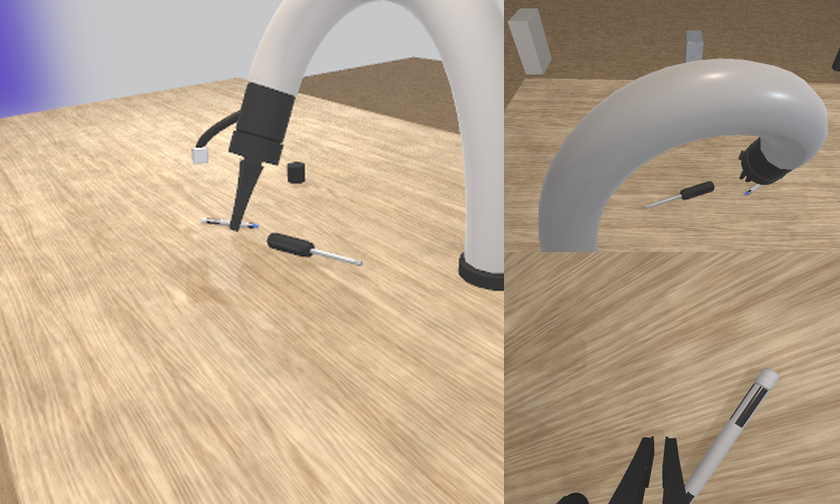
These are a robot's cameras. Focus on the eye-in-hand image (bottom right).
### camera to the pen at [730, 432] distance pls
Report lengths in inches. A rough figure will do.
4 inches

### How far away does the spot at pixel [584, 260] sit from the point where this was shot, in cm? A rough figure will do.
13 centimetres

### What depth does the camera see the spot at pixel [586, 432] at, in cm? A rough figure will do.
13 centimetres

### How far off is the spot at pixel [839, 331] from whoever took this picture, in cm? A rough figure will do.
9 centimetres

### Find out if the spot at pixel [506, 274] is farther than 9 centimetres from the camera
Yes

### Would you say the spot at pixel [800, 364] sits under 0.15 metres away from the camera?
Yes

